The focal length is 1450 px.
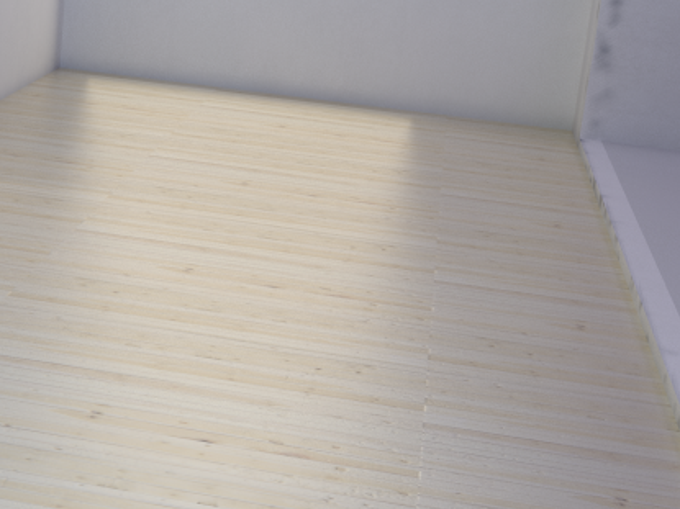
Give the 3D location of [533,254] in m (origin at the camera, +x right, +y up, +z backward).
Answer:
(0.50, 0.00, -3.89)

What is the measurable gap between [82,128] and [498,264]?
163cm

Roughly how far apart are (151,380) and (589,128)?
2.97 metres

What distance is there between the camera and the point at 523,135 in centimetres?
547

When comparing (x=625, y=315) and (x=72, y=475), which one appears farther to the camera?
(x=625, y=315)

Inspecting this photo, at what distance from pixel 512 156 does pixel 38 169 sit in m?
1.73

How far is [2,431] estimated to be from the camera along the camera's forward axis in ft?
7.94

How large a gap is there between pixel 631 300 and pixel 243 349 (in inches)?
43.7

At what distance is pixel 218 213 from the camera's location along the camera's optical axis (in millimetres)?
3907

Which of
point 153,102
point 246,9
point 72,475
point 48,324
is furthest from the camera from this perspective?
point 246,9

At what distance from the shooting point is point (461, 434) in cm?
267

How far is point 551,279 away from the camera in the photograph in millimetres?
3693

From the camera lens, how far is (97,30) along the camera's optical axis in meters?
5.71

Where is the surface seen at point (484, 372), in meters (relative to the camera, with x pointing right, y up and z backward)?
(0.29, -0.24, -3.00)

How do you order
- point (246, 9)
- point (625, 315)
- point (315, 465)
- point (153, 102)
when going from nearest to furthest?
point (315, 465) → point (625, 315) → point (153, 102) → point (246, 9)

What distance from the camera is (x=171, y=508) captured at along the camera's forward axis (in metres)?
2.24

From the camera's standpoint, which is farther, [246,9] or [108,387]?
[246,9]

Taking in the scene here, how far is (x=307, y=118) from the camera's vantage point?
17.4 feet

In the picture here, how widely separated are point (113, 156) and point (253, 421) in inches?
77.4

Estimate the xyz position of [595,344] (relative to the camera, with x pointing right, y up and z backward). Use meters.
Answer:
(0.55, -0.19, -3.25)

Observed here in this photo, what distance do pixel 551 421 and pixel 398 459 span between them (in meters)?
0.39

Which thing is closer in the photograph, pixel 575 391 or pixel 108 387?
pixel 108 387

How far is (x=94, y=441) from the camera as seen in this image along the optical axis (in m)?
2.43
